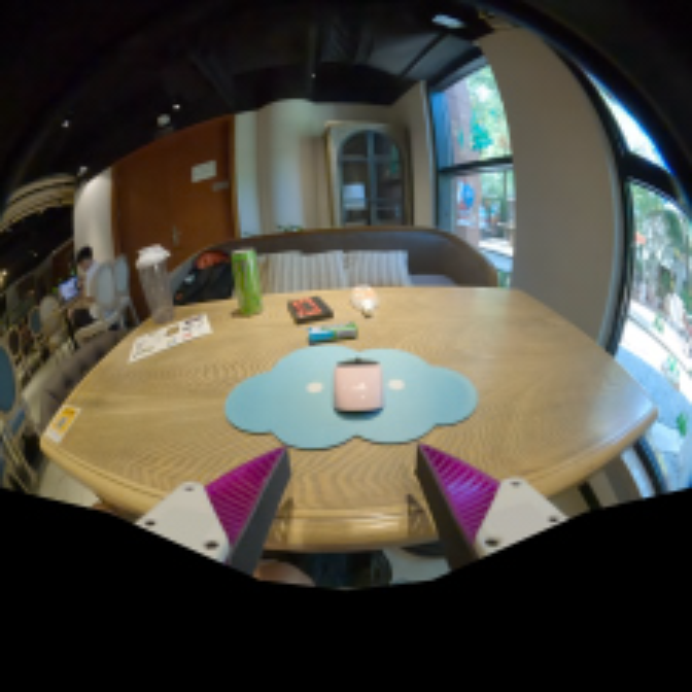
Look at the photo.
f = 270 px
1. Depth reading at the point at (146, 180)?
About 219 centimeters
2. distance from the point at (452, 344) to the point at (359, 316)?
About 20 centimeters
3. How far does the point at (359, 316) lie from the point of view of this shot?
About 56 centimeters
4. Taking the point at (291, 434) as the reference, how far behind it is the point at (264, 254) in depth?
About 129 centimeters
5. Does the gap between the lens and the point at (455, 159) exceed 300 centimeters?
No
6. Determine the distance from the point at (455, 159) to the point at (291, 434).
About 251 centimeters
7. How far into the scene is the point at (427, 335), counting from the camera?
About 47 centimeters
